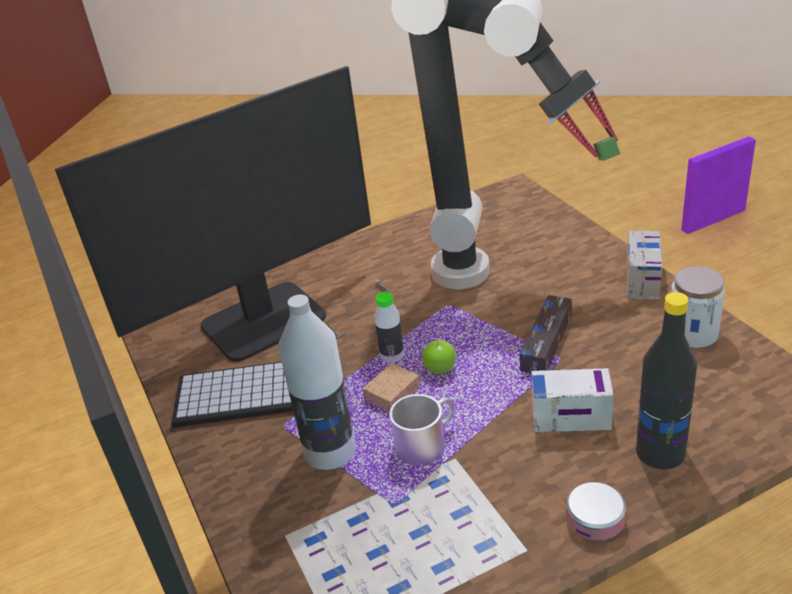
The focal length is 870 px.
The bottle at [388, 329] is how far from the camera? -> In this image, the depth of the bottle at [388, 329] is roughly 5.1 ft.
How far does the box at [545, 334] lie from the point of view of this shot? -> The camera is separated from the box at [545, 334] by 5.2 ft.
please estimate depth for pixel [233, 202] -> The distance between the lens and pixel [233, 202] is 5.2 ft.
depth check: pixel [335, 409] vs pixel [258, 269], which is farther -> Of pixel [335, 409] and pixel [258, 269], the more remote from the camera is pixel [258, 269].
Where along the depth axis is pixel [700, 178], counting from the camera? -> Relative to the camera, pixel [700, 178] sits at a depth of 10.9 ft.
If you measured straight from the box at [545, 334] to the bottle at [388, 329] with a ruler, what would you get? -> Measured point to point, the box at [545, 334] and the bottle at [388, 329] are 0.9 ft apart.
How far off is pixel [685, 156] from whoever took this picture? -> Relative to the camera, pixel [685, 156] sits at a depth of 13.0 ft.
